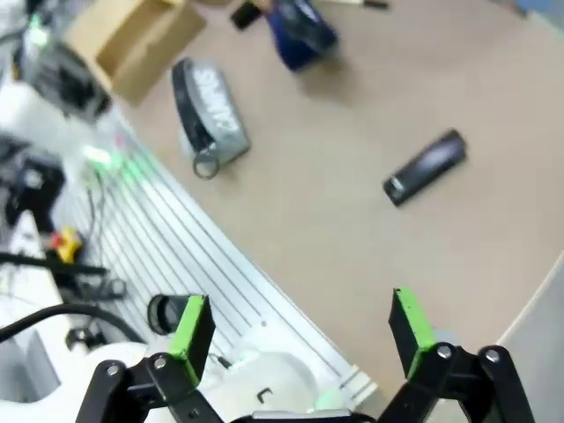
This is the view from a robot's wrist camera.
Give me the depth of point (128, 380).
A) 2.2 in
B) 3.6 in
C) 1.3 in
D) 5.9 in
B

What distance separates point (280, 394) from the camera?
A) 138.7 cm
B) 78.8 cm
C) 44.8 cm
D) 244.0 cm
C

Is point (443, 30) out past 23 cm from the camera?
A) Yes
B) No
A

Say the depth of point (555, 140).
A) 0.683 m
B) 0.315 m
B

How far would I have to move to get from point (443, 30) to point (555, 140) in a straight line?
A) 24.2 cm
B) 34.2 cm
A

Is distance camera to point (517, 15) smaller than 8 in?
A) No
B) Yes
A

